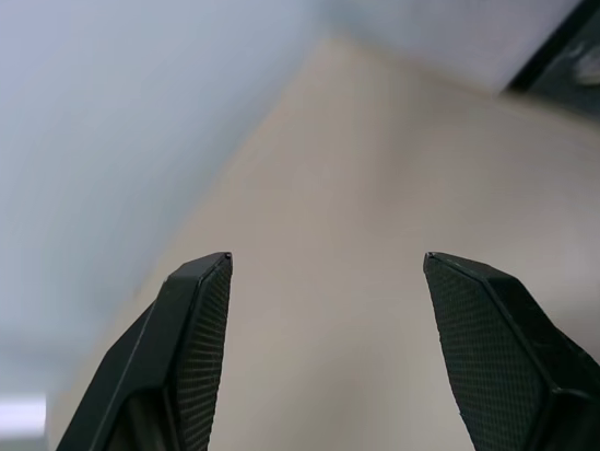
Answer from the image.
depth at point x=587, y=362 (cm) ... 6.3
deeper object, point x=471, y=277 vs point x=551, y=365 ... point x=471, y=277
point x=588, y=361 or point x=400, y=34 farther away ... point x=400, y=34
